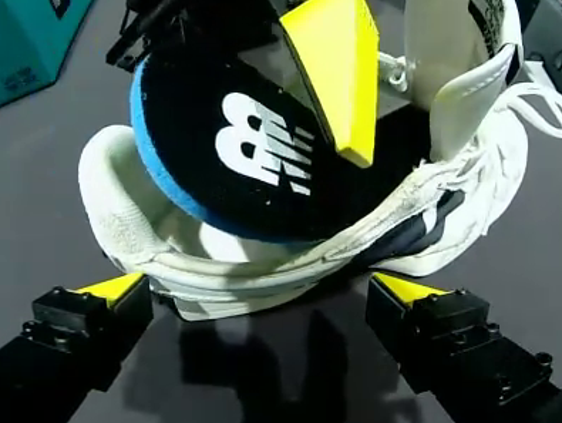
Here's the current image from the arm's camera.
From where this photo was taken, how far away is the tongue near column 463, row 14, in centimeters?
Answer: 7.4cm.
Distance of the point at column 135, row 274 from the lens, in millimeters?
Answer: 101mm.
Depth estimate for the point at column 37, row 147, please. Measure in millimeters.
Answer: 222mm.
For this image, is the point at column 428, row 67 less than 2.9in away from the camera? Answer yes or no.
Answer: No.
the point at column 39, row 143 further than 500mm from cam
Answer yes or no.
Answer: No.
